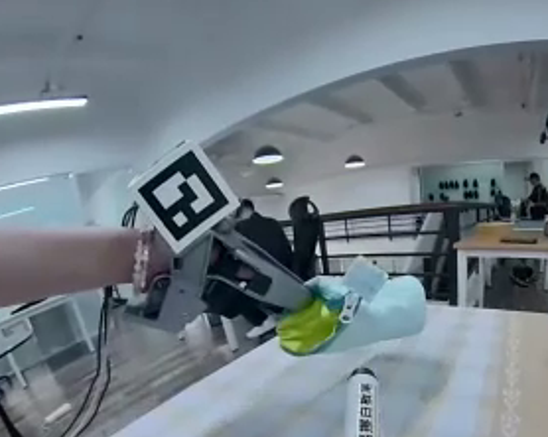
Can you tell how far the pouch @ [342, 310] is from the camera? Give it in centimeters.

Approximately 29.8 centimeters.

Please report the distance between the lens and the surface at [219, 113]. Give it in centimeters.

Approximately 400.1 centimeters.

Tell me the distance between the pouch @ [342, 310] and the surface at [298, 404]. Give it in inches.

Approximately 5.2 inches.

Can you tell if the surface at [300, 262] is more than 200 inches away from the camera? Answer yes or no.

No.

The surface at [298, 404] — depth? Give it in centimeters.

Approximately 30.8 centimeters.

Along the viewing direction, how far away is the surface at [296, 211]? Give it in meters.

Approximately 2.415 meters.

